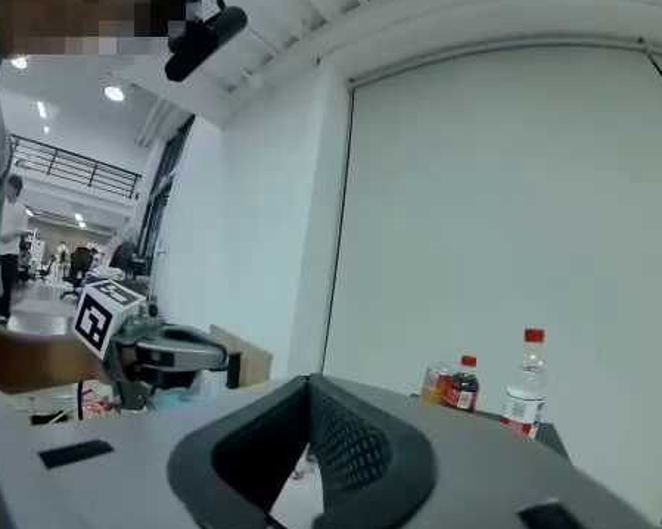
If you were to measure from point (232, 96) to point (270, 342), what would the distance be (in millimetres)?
1929

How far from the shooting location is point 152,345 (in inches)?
8.01

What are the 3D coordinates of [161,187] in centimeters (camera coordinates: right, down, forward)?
(-299.6, -141.1, 325.5)

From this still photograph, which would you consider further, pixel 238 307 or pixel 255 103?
pixel 255 103

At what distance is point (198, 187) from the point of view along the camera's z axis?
1.685 metres

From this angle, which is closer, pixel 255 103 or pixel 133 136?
pixel 255 103

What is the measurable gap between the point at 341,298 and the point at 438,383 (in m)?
0.627

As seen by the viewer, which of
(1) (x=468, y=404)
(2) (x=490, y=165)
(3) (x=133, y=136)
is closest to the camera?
(1) (x=468, y=404)

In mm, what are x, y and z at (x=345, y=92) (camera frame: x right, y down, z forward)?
(102, -1022, 1146)

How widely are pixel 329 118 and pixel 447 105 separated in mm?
566

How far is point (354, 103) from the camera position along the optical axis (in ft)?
3.784

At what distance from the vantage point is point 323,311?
101.5 centimetres

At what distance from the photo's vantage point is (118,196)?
3690 millimetres

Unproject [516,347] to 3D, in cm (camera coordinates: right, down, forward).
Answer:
(61.6, 26.3, 59.8)

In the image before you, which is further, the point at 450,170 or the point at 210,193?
the point at 210,193

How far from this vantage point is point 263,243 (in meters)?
1.048

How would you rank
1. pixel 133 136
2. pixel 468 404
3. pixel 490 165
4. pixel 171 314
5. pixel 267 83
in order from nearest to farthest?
pixel 468 404, pixel 490 165, pixel 267 83, pixel 171 314, pixel 133 136

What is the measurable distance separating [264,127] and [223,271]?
3.119 feet

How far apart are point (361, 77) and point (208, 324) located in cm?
176.8

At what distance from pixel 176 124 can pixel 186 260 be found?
4512 millimetres

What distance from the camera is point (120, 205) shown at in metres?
3.767

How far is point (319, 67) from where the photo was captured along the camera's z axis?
1111mm

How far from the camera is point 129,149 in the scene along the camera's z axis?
3945 mm
